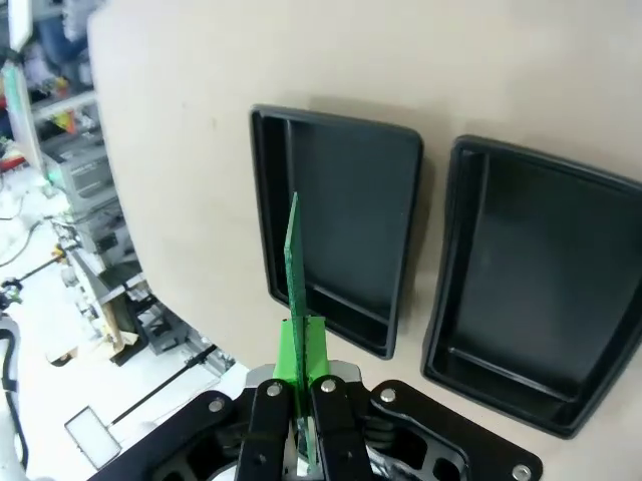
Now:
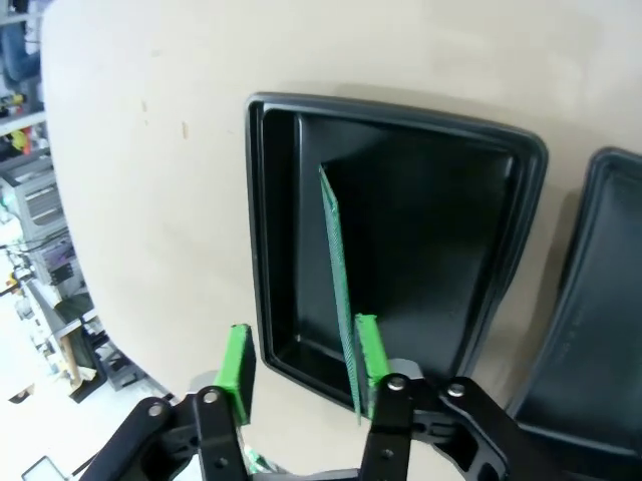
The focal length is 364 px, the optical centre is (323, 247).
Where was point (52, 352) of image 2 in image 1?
[96, 317]
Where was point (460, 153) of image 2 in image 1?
[387, 147]
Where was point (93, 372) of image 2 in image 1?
[135, 336]
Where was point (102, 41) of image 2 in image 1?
[145, 53]
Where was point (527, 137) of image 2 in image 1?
[410, 139]
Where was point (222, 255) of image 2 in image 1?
[243, 218]
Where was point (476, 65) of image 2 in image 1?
[394, 86]
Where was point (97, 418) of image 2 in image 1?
[137, 381]
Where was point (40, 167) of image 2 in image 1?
[84, 144]
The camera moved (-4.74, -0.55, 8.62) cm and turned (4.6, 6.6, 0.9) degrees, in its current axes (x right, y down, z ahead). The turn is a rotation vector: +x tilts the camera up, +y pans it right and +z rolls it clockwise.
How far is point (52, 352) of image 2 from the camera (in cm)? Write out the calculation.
Match in image 1: (96, 317)
Lens distortion: too large to triangulate
Depth ≈ 170.5 cm
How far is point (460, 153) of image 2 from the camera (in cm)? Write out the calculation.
Match in image 1: (387, 147)
Lens distortion: too large to triangulate
Depth ≈ 15.1 cm
